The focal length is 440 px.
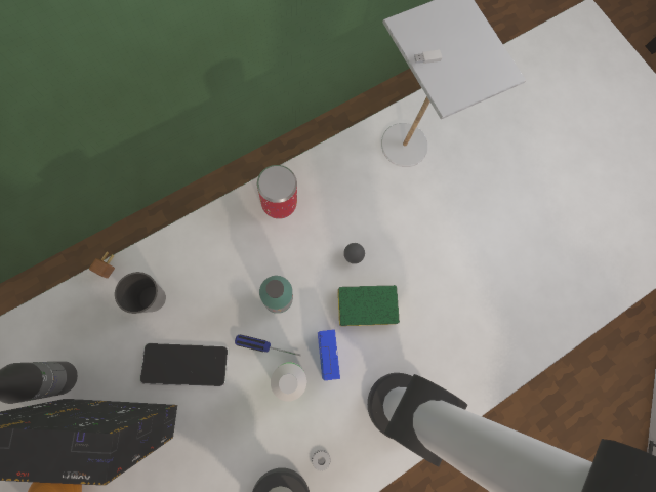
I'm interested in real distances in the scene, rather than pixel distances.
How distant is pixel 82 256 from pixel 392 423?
1232 millimetres

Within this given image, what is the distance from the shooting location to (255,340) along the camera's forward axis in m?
0.825

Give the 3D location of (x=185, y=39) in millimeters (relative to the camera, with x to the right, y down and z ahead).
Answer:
(-307, -444, 944)

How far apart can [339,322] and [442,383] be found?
0.760 feet

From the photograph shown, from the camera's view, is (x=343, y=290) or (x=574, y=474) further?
(x=343, y=290)

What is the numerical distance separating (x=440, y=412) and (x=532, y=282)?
0.462m

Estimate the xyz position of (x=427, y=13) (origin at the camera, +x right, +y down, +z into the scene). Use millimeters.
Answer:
(153, -355, 670)

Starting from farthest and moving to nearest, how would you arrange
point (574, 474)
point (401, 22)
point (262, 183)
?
point (262, 183)
point (401, 22)
point (574, 474)

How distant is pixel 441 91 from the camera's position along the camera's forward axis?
640 millimetres

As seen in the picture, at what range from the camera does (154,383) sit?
31.68 inches

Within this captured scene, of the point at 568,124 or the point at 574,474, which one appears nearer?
the point at 574,474

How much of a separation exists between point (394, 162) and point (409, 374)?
440mm

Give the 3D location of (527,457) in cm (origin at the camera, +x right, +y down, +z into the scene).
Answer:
(18.1, 19.3, 40.0)

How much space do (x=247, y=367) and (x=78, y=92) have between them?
0.662 metres

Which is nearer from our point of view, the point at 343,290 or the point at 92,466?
the point at 92,466

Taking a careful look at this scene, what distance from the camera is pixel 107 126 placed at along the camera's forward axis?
104.7 cm

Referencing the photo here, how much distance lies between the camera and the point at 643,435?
144.5 cm

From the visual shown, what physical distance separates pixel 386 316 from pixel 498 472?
435mm

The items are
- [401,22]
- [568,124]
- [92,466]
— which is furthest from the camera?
[568,124]

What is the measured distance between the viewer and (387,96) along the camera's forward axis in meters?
1.673

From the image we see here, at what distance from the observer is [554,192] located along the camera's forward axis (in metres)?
0.965

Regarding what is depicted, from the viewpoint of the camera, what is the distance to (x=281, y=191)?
803mm

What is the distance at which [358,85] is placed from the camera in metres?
1.595
